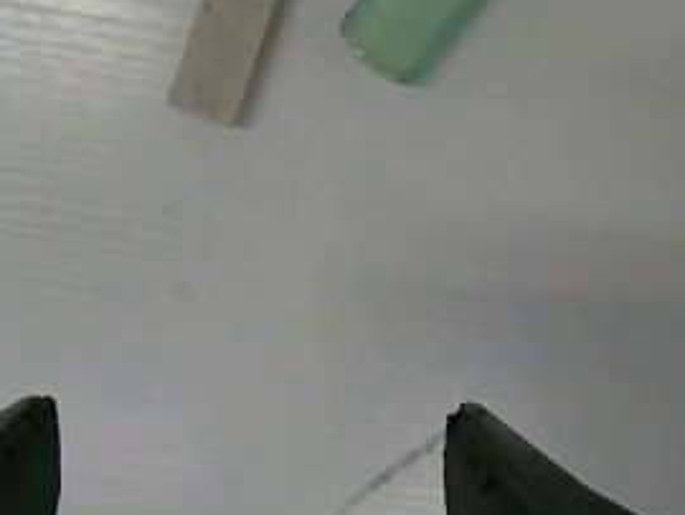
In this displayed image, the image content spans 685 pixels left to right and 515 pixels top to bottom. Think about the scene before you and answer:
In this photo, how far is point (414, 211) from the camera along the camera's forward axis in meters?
0.30

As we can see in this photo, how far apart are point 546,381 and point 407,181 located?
2.99 inches

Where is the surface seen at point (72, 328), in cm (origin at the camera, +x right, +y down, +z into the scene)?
(-8.5, 2.2, 30.8)

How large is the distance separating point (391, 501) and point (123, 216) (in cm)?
12.4

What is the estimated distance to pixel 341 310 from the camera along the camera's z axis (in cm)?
30.6

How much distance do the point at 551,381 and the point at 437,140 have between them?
0.08m

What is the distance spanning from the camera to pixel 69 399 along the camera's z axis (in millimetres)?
312

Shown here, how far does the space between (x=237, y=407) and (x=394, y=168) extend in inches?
3.51

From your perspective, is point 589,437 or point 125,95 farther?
point 589,437

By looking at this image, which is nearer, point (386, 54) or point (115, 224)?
point (386, 54)

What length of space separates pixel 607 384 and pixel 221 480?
0.410 ft

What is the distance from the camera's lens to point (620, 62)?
292 millimetres

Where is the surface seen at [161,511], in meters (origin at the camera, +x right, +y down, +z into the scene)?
(-0.059, 0.083, 0.319)

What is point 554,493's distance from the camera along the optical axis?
105mm

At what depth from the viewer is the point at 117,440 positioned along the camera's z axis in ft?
1.03

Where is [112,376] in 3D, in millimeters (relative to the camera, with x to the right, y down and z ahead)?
(-73, 38, 311)

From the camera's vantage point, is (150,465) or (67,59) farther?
(150,465)

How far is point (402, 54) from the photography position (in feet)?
0.92

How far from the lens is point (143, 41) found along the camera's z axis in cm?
29.1

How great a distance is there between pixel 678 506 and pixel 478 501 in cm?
22.3

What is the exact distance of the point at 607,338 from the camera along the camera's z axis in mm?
308
